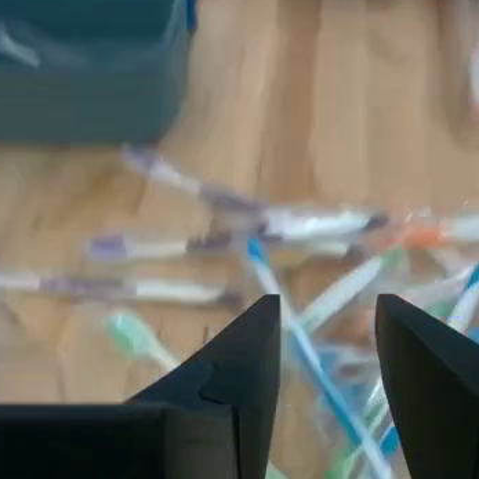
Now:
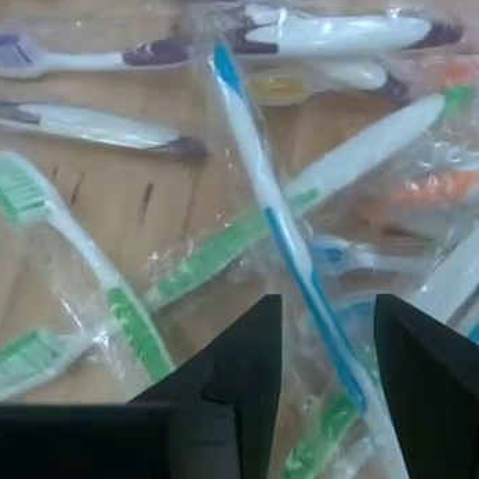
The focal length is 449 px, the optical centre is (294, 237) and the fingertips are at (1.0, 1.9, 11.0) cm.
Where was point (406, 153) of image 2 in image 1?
[366, 291]
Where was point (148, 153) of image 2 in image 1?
[205, 305]
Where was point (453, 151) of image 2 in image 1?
[392, 287]
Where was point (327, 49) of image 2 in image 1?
[312, 235]
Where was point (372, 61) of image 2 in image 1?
[338, 239]
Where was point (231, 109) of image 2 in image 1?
[263, 276]
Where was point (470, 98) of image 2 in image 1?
[397, 255]
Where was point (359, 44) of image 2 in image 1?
[330, 231]
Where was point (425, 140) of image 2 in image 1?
[375, 282]
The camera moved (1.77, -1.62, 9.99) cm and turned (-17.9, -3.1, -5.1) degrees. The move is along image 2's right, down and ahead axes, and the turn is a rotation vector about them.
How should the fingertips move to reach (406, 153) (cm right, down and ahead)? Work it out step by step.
Match in image 1: (366, 291)
Lens distortion: small
Corrected for the turn = (366, 291) rotated by (17.9, 3.1, 5.1) degrees = (393, 157)
Shift in x = 393 − 406 = -13 px
Pixels from centre = 393 − 294 = 99 px
Depth = (focal length × move right − pixels from centre × move ahead) ÷ shift = (449 × 1.77 − 99 × 9.99) ÷ (-13) = (794.73 − 989.01) ÷ (-13) = -194.28 ÷ (-13) = 14.9 cm
Right of the camera = (x − centre x) × depth ÷ focal length = (406 − 294) × 14.9 ÷ 449 = 3.7 cm
Down from the camera = (y − centre y) × depth ÷ focal length = (153 − 237) × 14.9 ÷ 449 = -2.8 cm
From the fingertips = (right, down, depth) − fingertips = (3.7, -2.8, 14.9) − (1.0, 1.9, 11.0) = (2.7, -4.7, 3.9) cm
Is that point where the fingertips would close? no
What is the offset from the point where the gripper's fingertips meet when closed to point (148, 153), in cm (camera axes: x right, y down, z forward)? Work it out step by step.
Match in image 1: (205, 305)
Lens distortion: small
Corrected for the turn = (205, 305) rotated by (17.9, 3.1, 5.1) degrees = (230, 157)
Shift in x = 230 − 148 = 82 px
Pixels from centre = 230 − 294 = -64 px
Depth = (focal length × move right − pixels from centre × move ahead) ÷ shift = (449 × 1.77 − (-64) × 9.99) ÷ 82 = (794.73 − (-639.36)) ÷ 82 = 1434.09 ÷ 82 = 17.5 cm
Right of the camera = (x − centre x) × depth ÷ focal length = (148 − 294) × 17.5 ÷ 449 = -5.7 cm
Down from the camera = (y − centre y) × depth ÷ focal length = (153 − 237) × 17.5 ÷ 449 = -3.3 cm
From the fingertips = (right, down, depth) − fingertips = (-5.7, -3.3, 17.5) − (1.0, 1.9, 11.0) = (-6.7, -5.2, 6.5) cm
Is that point where the fingertips would close? no
